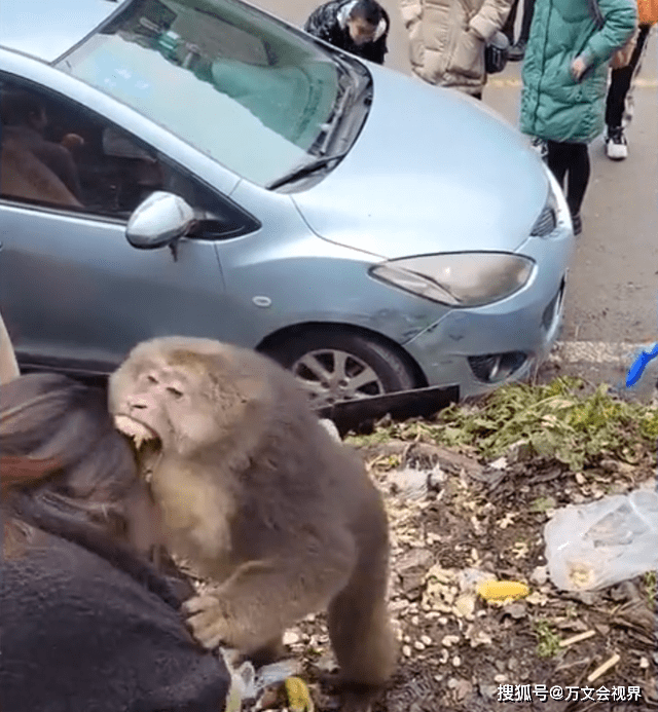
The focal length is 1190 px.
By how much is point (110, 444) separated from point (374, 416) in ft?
9.36

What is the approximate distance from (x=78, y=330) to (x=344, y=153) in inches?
51.3

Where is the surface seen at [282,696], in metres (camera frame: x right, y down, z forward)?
(-0.12, 0.86, 3.02)

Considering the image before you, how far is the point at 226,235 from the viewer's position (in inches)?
179

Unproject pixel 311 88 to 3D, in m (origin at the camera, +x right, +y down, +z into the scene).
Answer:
(-0.08, -1.18, 5.23)

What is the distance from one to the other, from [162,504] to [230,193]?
2.51 meters

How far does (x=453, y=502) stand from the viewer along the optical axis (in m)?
3.74

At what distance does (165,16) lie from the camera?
17.2 ft

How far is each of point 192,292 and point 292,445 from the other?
2.29 meters

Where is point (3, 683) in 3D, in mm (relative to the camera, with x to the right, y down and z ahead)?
(-411, 414, 1499)

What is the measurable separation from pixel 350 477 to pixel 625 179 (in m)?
5.57

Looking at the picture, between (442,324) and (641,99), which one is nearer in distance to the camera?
(442,324)

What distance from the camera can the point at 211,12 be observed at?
548cm

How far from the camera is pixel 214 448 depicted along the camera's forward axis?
236cm

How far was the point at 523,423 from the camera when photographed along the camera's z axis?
414cm

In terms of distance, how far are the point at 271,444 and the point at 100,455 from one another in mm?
729

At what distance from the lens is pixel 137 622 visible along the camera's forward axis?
63.5 inches

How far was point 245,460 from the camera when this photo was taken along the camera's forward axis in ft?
7.77

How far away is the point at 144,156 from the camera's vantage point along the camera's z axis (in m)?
4.56

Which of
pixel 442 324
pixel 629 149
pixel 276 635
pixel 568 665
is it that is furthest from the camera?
pixel 629 149

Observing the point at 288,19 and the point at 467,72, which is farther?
the point at 288,19

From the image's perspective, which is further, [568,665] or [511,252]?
[511,252]

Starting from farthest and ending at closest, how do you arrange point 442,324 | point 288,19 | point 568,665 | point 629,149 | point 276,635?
1. point 288,19
2. point 629,149
3. point 442,324
4. point 568,665
5. point 276,635
